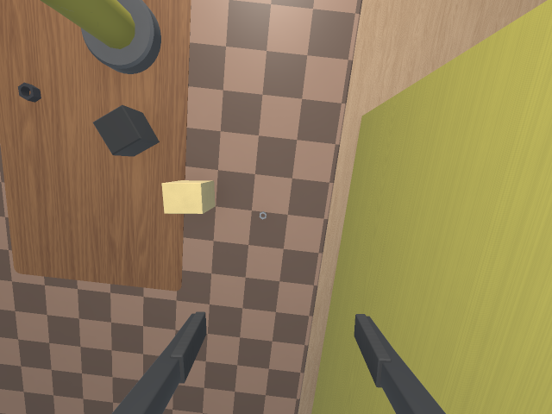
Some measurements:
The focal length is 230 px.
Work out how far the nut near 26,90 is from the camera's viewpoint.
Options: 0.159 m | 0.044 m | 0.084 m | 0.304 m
0.304 m
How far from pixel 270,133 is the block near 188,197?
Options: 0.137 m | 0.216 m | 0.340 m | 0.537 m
0.137 m
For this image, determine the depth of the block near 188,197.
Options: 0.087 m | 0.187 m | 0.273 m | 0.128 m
0.273 m
